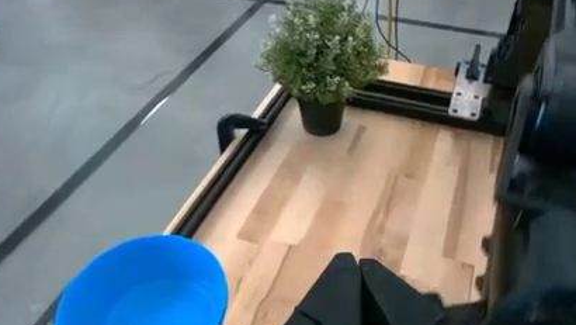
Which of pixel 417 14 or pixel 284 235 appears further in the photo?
pixel 417 14

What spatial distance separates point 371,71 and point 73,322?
49.5 cm

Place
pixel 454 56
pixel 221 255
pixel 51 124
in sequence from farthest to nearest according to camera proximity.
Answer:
pixel 454 56, pixel 51 124, pixel 221 255

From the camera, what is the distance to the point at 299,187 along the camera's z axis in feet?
2.198

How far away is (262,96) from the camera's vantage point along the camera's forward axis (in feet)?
7.897

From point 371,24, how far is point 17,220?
1.715 meters

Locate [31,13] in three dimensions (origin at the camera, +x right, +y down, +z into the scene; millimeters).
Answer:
(-1727, -1000, 3272)

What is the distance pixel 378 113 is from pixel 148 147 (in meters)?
1.560

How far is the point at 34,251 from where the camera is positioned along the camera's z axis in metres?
1.710

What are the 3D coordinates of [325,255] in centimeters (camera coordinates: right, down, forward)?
(4.8, 11.9, 57.6)

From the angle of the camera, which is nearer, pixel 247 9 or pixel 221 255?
pixel 221 255

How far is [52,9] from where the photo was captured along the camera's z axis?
130.88 inches

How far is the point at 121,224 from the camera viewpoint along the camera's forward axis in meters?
1.783

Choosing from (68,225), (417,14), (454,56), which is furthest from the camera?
(417,14)

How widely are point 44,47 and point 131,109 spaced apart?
0.970m

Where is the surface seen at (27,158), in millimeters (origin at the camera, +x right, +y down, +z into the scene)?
(-1166, -15, 2126)

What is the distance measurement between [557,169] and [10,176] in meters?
2.248

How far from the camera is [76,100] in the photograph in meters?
2.468

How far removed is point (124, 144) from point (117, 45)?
100.8cm

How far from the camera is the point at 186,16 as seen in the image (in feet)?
10.408

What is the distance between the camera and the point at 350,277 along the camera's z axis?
89 millimetres

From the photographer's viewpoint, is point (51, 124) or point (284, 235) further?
point (51, 124)

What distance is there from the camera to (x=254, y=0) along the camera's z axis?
130.57 inches
